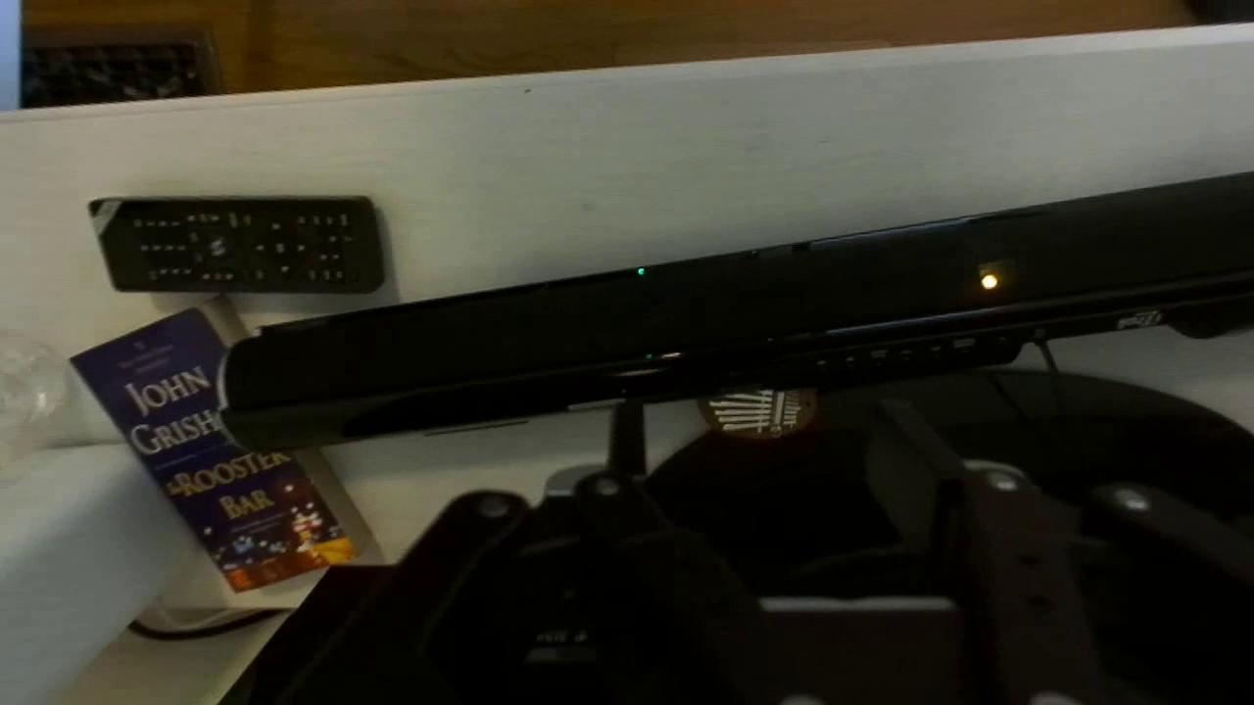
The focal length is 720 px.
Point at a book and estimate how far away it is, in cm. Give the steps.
Position in the image: (206, 441)
Edges: (146, 327), (299, 574)
Size in the image = √((299 − 146)² + (574 − 327)²) = 291 px
True size ≈ 19.0 cm
Depth = focal length × true size / size in the image = 720 × 19.0 / 291 = 47.0 cm
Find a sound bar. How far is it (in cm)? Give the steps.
Position in the image: (490, 343)
Edges: (731, 253), (752, 389)
Size in the image = √((752 − 731)² + (389 − 253)²) = 138 px
True size ≈ 7.2 cm
Depth = focal length × true size / size in the image = 720 × 7.2 / 138 = 37.6 cm
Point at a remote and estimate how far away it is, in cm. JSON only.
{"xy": [239, 246], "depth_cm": 41.4}
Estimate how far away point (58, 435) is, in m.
0.504
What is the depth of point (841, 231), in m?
0.406
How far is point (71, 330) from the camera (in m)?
0.475
